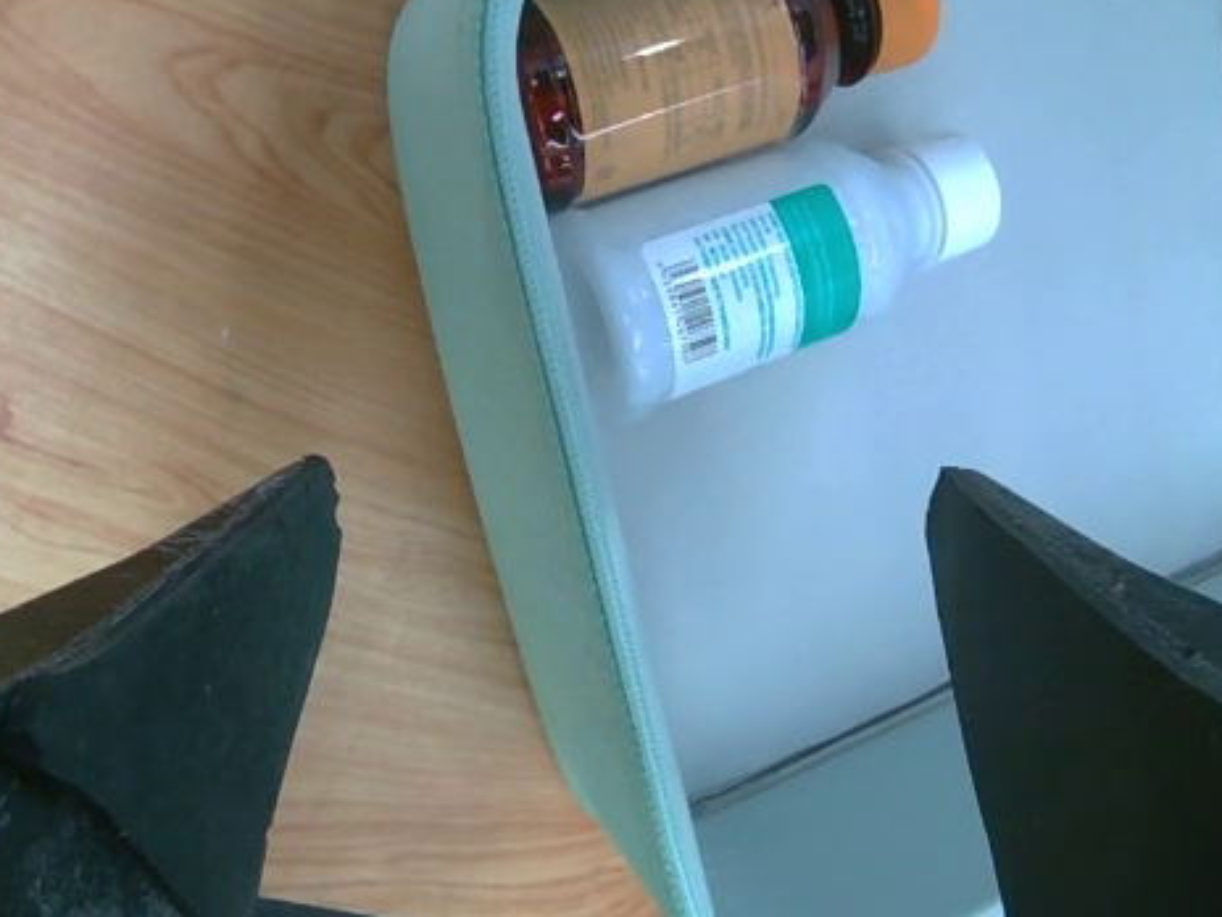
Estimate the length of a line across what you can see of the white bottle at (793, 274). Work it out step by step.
Real size ≈ 4.0 cm
Edges: (758, 157), (813, 341)
Size in pixels = √((813 - 758)² + (341 - 157)²) = 192 px
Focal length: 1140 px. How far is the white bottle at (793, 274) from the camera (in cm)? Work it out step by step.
Distance from the camera = focal length · real size / size in pixels = 1140 · 4.0 / 192 = 23.8 cm
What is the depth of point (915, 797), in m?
0.277
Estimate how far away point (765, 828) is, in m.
0.275
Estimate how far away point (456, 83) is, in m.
0.184
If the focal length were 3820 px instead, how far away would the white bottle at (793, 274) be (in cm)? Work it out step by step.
Distance from the camera = focal length · real size / size in pixels = 3820 · 4.0 / 192 = 79.6 cm
